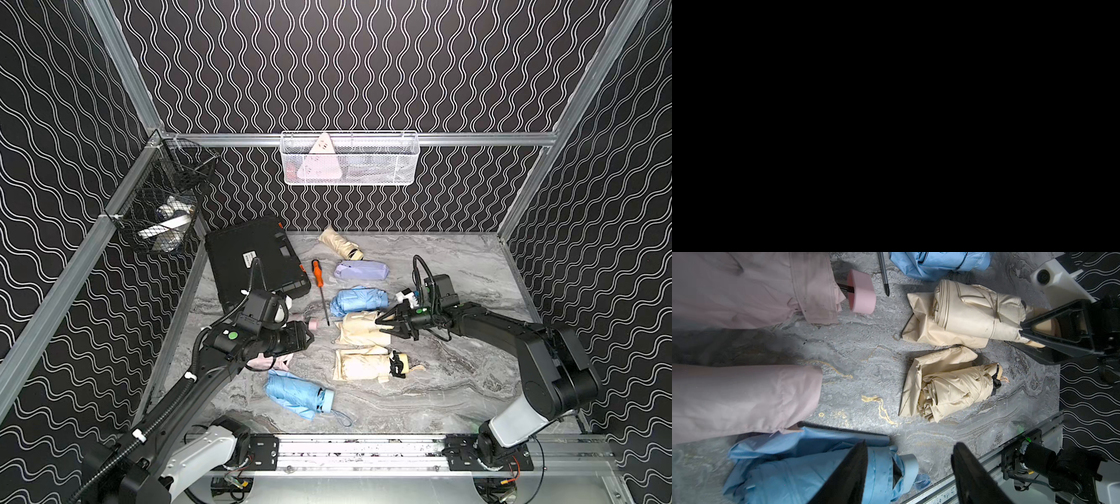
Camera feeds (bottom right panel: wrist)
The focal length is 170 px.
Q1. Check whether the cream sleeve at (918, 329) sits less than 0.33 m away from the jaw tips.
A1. yes

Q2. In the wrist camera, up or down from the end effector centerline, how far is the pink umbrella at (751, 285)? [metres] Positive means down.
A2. -0.076

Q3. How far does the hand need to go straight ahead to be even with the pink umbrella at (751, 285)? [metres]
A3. 0.072

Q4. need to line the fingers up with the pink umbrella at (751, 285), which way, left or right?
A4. left

